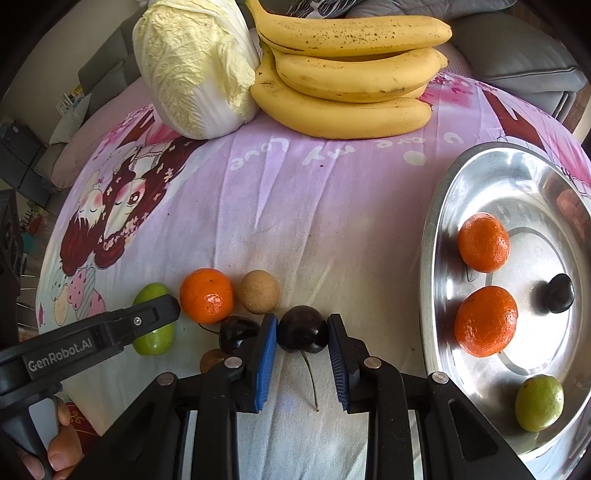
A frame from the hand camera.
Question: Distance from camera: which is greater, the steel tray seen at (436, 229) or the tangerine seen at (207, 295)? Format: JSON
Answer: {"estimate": "tangerine"}

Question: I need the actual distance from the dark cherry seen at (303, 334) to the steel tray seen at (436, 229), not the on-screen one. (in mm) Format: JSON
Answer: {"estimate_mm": 89}

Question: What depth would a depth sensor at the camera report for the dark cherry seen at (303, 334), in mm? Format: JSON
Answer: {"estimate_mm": 112}

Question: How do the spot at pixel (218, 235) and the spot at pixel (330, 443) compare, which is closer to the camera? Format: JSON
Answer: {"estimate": "spot at pixel (330, 443)"}

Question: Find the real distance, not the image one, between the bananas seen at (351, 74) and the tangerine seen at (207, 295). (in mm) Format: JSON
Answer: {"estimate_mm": 190}

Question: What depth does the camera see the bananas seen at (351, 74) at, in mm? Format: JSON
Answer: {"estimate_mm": 128}

